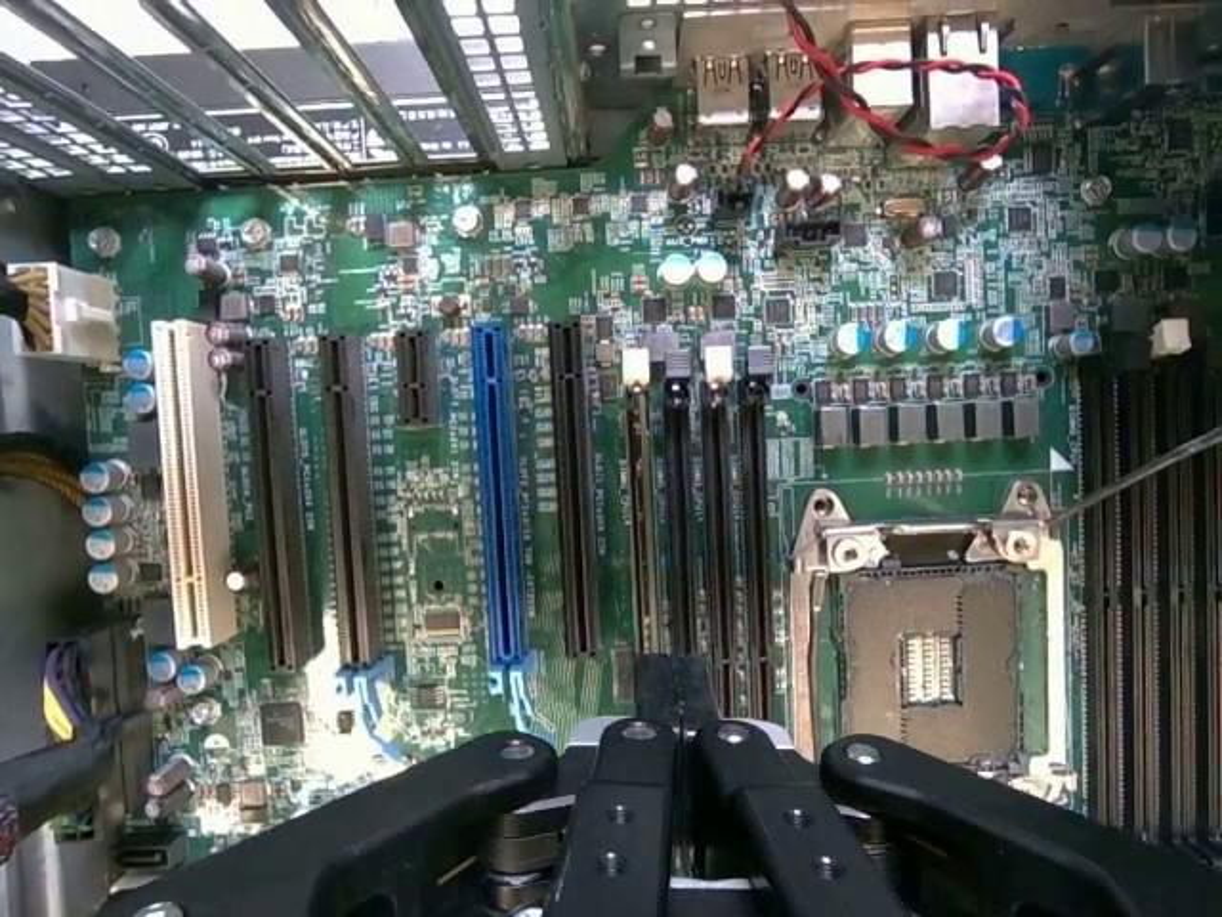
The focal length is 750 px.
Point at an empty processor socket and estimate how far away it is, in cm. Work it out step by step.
Position in the image: (938, 660)
Endpoints: (844, 665), (1018, 665)
Span in pixels = 1018 - 844 = 174 px
True span ≈ 4.9 cm
Distance = focal length × true span / span in pixels = 750 × 4.9 / 174 = 21.1 cm
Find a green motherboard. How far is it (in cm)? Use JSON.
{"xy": [428, 554], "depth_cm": 21.1}
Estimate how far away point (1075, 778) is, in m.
0.209
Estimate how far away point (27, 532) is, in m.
0.195
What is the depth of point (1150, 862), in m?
0.079
